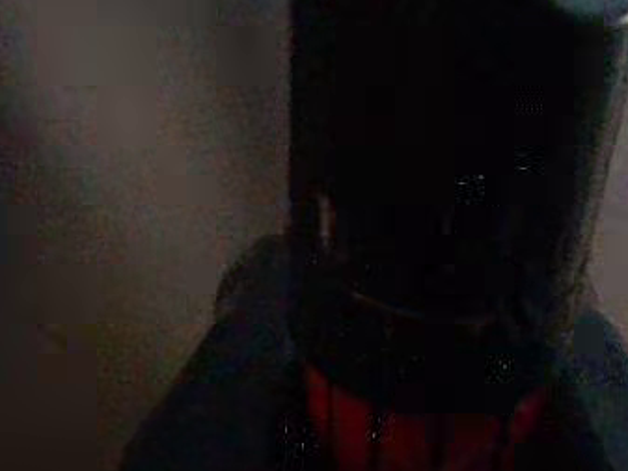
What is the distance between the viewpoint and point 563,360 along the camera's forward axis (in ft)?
0.21

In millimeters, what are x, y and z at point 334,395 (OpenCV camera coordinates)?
(2, 13, 63)

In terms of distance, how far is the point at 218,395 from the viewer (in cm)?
6.5

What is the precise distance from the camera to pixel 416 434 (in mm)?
62

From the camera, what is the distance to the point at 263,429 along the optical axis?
0.06m

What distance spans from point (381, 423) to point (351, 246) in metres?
0.02

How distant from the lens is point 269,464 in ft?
0.19

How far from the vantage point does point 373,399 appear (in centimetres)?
6.1

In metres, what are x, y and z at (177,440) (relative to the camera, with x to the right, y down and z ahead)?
(-0.011, 0.017, 0.062)

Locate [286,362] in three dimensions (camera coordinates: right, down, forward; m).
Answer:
(-0.002, 0.011, 0.067)

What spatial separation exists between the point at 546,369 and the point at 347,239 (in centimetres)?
2.0

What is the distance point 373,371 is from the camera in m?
0.06

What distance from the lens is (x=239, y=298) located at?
0.07 metres

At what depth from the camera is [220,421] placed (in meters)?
0.06
